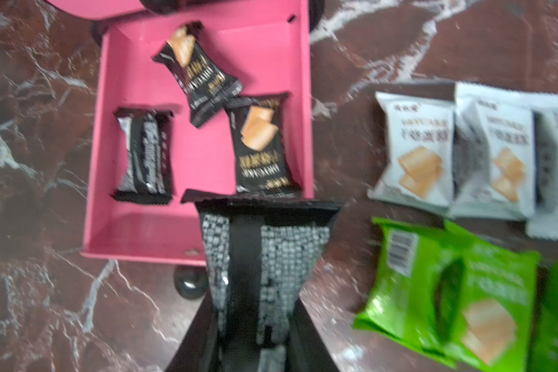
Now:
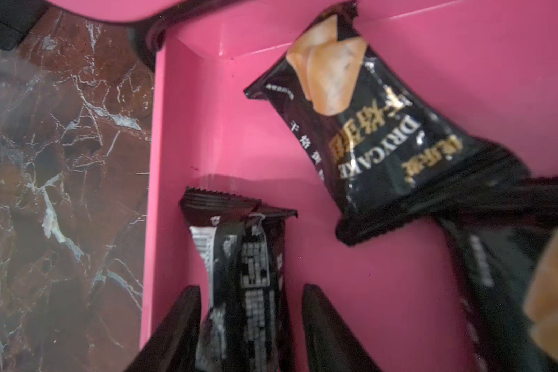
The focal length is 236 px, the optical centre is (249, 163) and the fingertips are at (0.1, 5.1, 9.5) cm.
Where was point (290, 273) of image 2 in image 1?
[171, 144]
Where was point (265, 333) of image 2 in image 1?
[155, 164]
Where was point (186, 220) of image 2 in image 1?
[117, 117]
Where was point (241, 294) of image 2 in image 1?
[143, 147]
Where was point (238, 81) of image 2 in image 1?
[149, 53]
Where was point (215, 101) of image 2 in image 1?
[137, 65]
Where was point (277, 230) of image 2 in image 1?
[164, 122]
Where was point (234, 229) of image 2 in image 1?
[139, 114]
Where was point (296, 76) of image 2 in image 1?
[173, 51]
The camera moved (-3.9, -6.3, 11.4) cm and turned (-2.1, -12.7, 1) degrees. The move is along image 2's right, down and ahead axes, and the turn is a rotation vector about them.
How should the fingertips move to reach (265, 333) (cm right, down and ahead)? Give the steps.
In image 1: (155, 164)
Lens distortion: small
With the camera's turn undone = (155, 164) rotated by (2.1, 12.7, -1) degrees = (211, 157)
Disparity in y = 157 - 333 = -176 px
Pixels from centre = 157 - 163 = -6 px
Depth = (focal length × move down - pixels from centre × move ahead) / disparity = (236 × (-6.3) - (-6) × 11.4) / (-176) = (-1486.8 - (-68.4)) / (-176) = -1418.4 / (-176) = 8.1 cm
Right of the camera ≈ 0.5 cm
Down from the camera ≈ 5.4 cm
Offset = (right, down, depth) - fingertips = (0.5, 5.4, 8.1) - (0.1, 5.1, 9.5) = (0.4, 0.3, -1.4) cm
Between the fingers? yes
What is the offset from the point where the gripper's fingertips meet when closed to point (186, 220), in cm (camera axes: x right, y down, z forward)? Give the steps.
In image 1: (117, 117)
Lens distortion: small, but non-square pixels can throw off triangulation
Depth by eye ≈ 9.6 cm
Right of the camera = (x - centre x) × depth / focal length = (186 - 249) × 9.6 / 236 = -2.6 cm
Down from the camera = (y - centre y) × depth / focal length = (220 - 163) × 9.6 / 236 = 2.3 cm
Offset = (right, down, depth) - fingertips = (-2.6, 2.3, 9.6) - (0.1, 5.1, 9.5) = (-2.7, -2.8, 0.1) cm
Between the fingers? no
